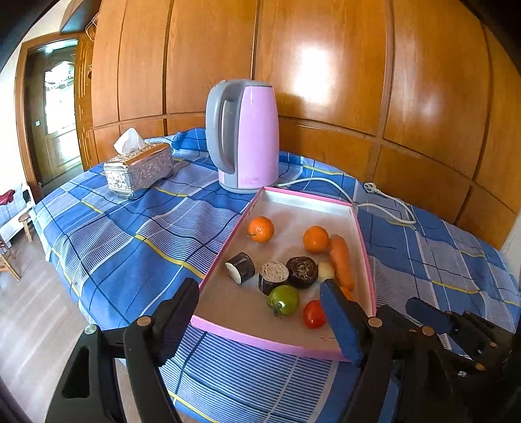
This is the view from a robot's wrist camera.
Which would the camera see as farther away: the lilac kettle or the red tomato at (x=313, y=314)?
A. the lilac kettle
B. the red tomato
A.
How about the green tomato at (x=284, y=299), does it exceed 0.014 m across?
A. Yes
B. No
A.
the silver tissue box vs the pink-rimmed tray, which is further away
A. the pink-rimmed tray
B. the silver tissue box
B.
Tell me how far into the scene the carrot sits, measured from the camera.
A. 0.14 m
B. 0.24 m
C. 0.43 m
B.
